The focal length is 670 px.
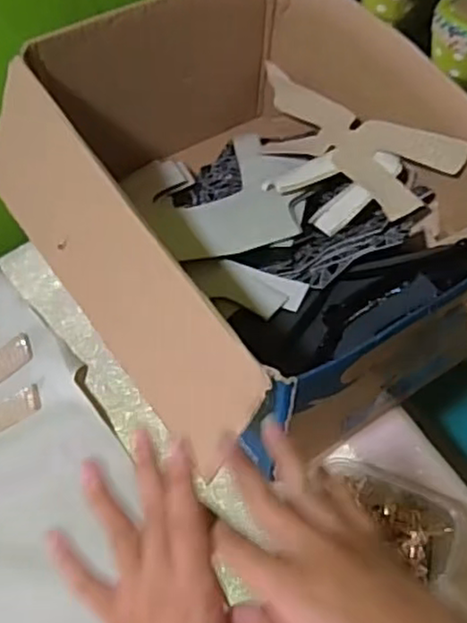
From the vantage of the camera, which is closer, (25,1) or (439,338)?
(439,338)

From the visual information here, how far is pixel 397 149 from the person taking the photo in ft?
1.919

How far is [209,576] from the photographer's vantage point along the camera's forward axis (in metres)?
0.314

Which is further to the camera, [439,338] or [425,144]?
[425,144]

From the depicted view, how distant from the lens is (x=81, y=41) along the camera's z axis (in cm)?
56.3

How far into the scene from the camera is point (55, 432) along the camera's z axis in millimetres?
589

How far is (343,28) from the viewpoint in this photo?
60.4cm

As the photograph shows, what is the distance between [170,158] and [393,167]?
0.237 meters

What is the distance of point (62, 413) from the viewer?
0.598 meters

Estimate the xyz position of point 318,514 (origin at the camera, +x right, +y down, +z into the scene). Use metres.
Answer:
(0.042, 0.098, 0.318)

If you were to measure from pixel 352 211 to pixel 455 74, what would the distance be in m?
0.134

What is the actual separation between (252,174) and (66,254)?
8.24 inches

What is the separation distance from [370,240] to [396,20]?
18.6cm

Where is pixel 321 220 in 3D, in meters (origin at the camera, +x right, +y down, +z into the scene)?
(0.079, -0.079, 0.601)

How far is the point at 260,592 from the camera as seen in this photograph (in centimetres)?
29.5

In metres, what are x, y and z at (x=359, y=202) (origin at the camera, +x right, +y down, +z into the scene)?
(0.110, -0.094, 0.590)

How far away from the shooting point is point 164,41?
0.612m

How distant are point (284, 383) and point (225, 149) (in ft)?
1.243

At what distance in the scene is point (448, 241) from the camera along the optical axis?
57.2cm

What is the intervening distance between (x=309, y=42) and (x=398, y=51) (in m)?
0.111
